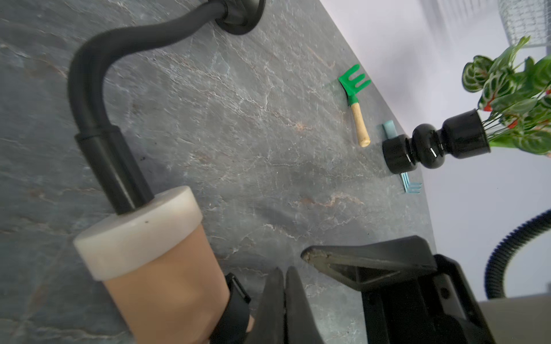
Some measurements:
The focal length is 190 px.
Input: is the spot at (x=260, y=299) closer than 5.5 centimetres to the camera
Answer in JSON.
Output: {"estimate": false}
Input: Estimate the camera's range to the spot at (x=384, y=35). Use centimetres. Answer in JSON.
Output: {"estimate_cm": 51.0}
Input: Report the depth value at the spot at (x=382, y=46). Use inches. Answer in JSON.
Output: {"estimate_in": 20.9}
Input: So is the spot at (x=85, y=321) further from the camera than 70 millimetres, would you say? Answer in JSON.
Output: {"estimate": true}
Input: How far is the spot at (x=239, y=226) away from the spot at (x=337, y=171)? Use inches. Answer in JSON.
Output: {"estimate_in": 7.8}
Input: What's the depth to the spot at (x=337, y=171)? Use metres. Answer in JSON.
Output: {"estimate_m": 0.316}
